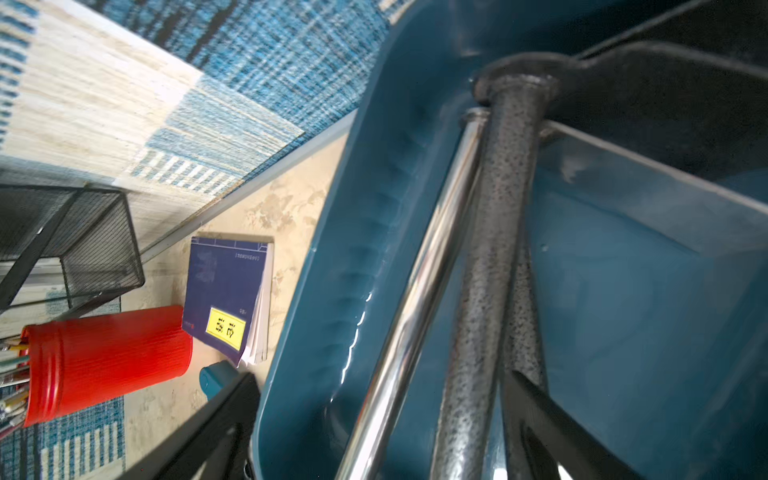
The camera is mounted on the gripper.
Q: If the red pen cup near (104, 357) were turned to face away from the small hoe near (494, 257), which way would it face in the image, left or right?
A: left
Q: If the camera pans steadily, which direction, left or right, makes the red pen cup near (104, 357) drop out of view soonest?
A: right
